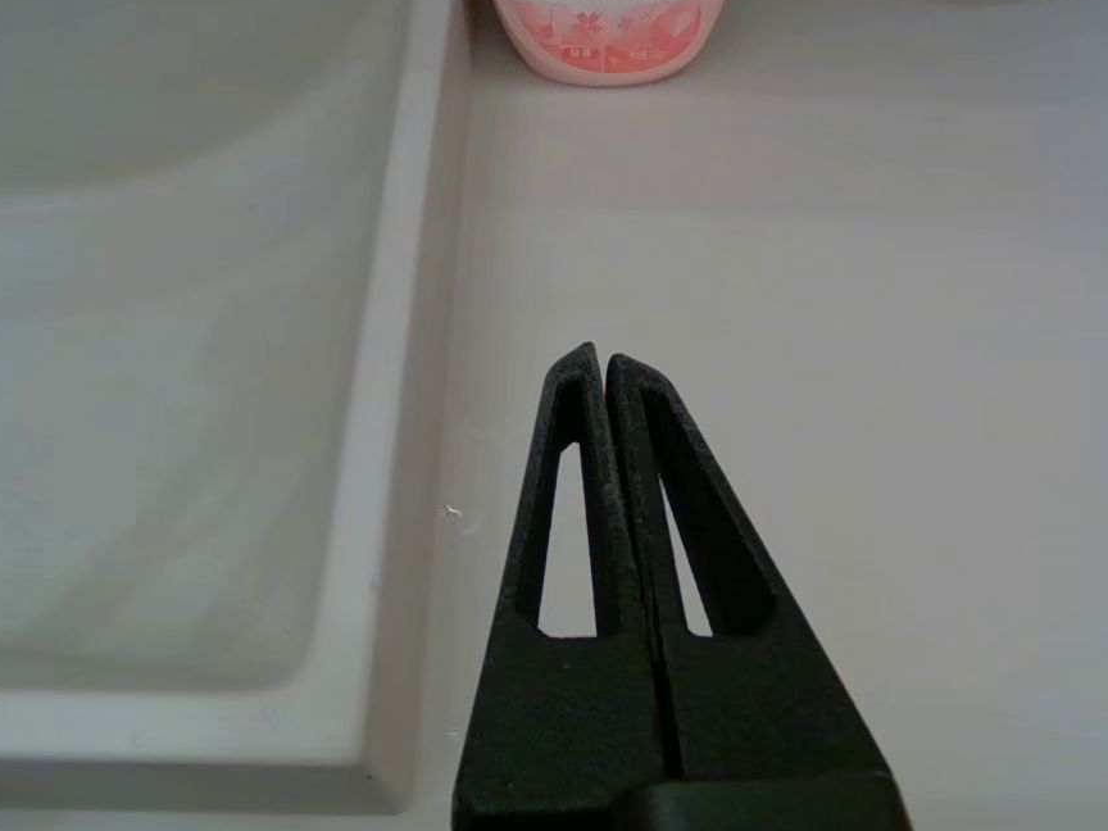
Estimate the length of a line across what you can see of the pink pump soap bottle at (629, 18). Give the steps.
Real size ≈ 9.5 cm
Opposite edges: (502, 18), (717, 18)
Size in the image = 717 - 502 = 215 px
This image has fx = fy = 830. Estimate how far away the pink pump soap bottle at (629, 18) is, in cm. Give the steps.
Depth = focal length × real size / size in the image = 830 × 9.5 / 215 = 36.7 cm
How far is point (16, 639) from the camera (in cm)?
30.6
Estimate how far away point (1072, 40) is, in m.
0.40
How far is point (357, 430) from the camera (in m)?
0.24
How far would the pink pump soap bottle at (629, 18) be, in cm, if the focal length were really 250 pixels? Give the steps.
Depth = focal length × real size / size in the image = 250 × 9.5 / 215 = 11.0 cm
